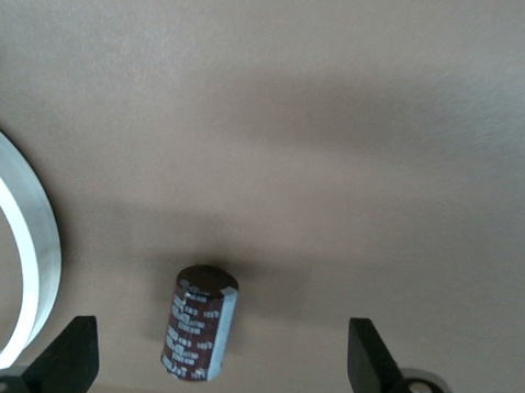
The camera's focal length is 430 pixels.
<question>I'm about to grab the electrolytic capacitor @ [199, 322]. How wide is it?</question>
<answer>About 29 mm.</answer>
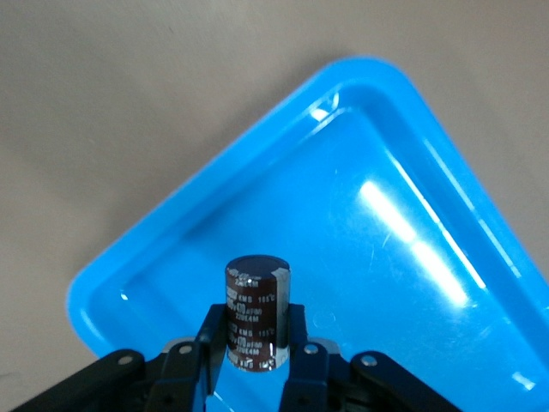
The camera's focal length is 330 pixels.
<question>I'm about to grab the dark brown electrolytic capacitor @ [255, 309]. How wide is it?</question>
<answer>About 27 mm.</answer>
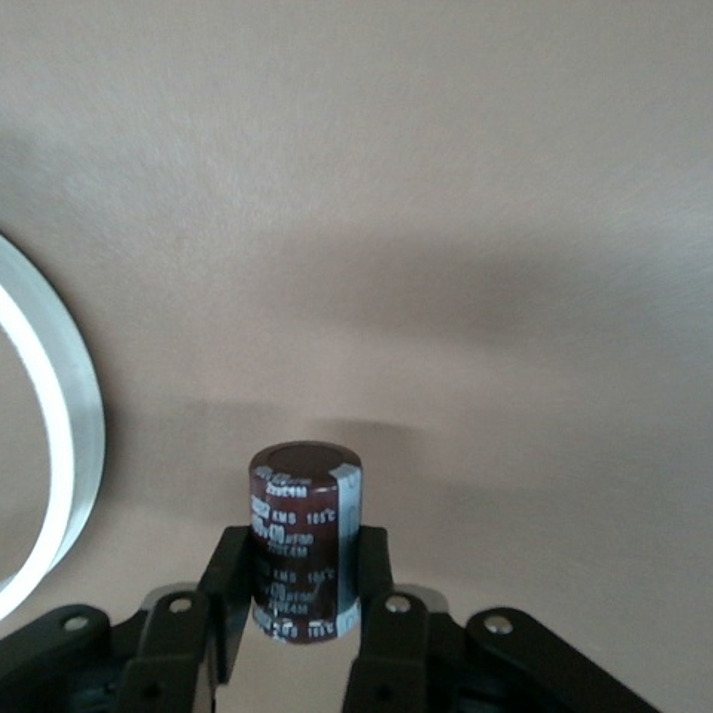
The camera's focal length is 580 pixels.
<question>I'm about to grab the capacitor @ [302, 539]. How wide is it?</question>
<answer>About 27 mm.</answer>
